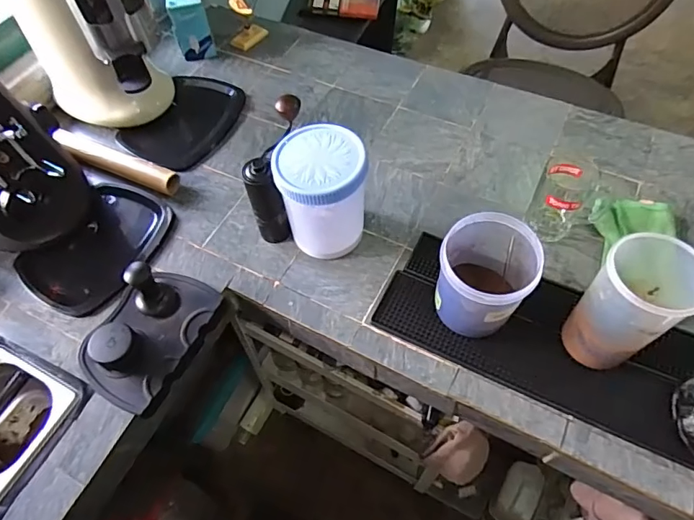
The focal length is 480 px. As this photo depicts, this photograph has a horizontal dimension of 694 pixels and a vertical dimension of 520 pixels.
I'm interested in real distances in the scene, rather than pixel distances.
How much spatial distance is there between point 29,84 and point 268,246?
1.929 feet

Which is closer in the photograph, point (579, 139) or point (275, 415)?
point (579, 139)

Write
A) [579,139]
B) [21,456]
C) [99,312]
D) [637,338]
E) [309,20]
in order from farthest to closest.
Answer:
1. [309,20]
2. [579,139]
3. [99,312]
4. [21,456]
5. [637,338]

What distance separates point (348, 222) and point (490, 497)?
0.994 m

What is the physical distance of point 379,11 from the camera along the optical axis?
149.0 cm

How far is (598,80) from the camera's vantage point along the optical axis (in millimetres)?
1275

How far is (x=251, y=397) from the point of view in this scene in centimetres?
148.8

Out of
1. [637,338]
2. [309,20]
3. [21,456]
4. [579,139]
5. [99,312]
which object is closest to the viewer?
[637,338]

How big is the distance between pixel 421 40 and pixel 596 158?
1919mm

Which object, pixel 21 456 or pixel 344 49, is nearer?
pixel 21 456

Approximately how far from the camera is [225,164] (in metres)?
0.880

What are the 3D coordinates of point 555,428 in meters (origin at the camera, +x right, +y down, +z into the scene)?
(0.263, 0.214, 0.619)

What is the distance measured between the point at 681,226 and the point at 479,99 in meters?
0.411

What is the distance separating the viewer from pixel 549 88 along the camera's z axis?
1332 millimetres

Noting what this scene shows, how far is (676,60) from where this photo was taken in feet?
7.438

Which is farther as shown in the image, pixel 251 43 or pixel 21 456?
pixel 251 43

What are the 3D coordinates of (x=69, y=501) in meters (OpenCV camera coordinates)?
(-0.347, 0.301, 0.587)

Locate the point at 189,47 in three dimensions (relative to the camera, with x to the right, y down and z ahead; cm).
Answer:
(-34.0, -45.9, 102.1)

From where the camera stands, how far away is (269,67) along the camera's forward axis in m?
1.021

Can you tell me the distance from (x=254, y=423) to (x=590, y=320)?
1148mm

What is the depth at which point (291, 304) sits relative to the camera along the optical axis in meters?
0.729

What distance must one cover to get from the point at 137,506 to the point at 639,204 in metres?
1.130

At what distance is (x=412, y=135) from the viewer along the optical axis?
89.9 cm
